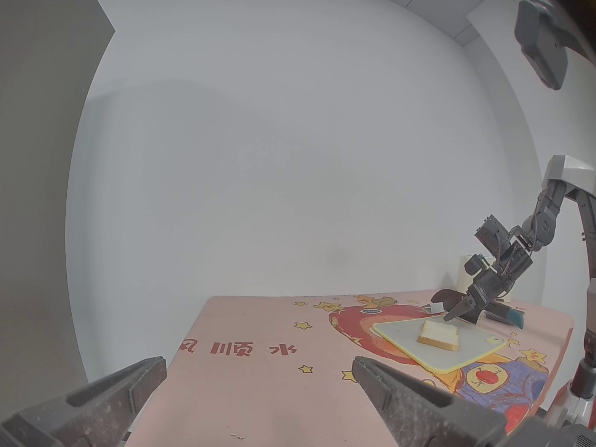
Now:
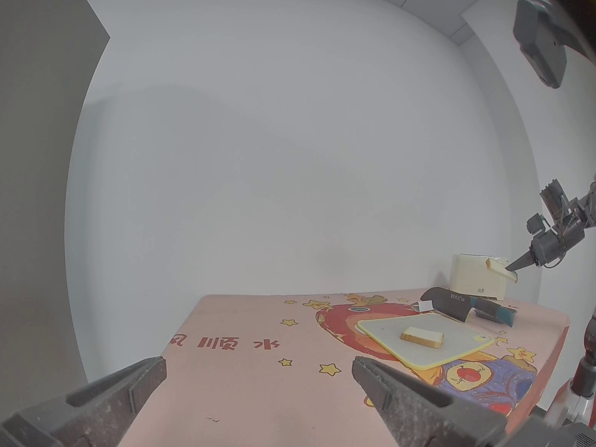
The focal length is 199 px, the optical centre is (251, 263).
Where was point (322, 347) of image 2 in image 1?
[340, 352]
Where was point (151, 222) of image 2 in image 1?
[156, 220]
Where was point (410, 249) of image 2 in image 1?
[418, 250]
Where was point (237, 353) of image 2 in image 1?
[252, 359]
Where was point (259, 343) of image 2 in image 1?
[275, 348]
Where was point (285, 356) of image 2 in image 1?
[305, 362]
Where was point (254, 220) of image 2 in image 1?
[262, 219]
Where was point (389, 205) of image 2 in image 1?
[398, 205]
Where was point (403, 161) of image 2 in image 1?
[411, 161]
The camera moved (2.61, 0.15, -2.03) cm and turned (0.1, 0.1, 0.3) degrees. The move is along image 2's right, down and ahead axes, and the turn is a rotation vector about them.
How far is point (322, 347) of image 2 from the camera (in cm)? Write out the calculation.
Match in image 1: (340, 352)
Lens distortion: too large to triangulate
Depth by eye ≈ 31.1 cm
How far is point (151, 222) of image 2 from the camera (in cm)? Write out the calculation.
Match in image 1: (156, 220)
Lens distortion: too large to triangulate
Depth by eye ≈ 61.7 cm
